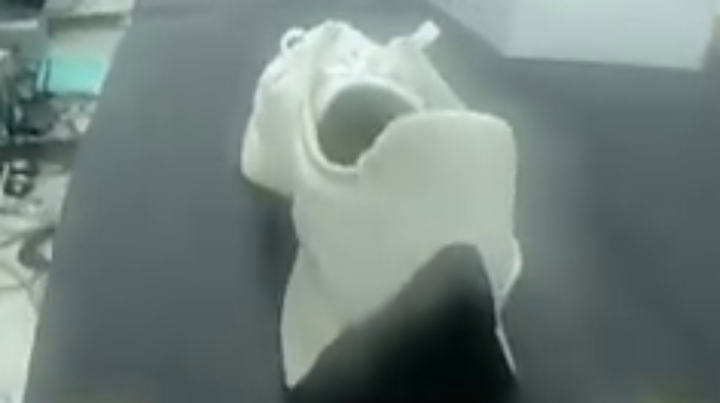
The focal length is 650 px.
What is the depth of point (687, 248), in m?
0.363
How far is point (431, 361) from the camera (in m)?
0.223
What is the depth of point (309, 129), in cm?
25.1
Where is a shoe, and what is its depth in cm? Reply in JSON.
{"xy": [398, 181], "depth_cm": 20.2}
